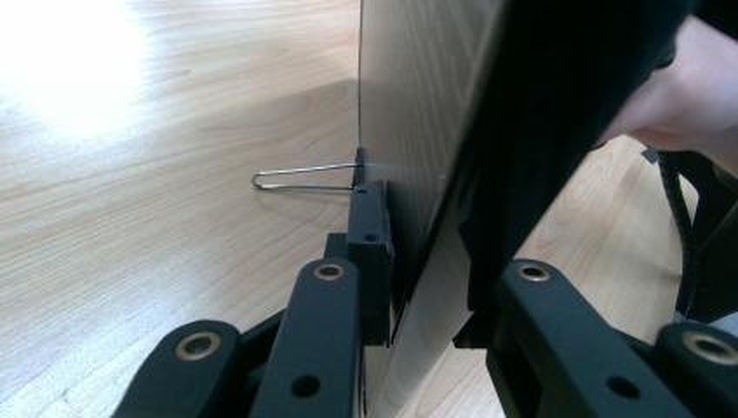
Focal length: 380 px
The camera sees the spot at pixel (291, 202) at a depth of 25.4 centimeters.
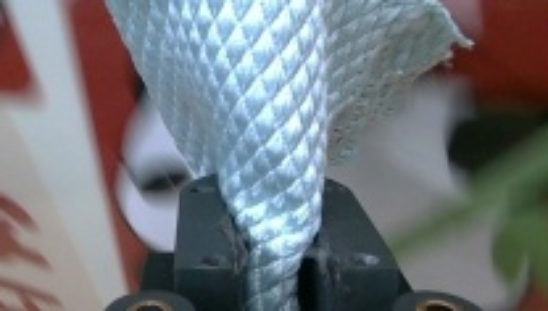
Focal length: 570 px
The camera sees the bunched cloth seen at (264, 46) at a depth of 7.8 centimeters.
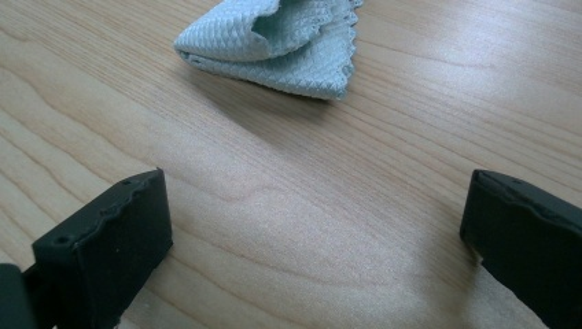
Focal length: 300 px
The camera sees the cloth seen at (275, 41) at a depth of 9.0 centimeters.
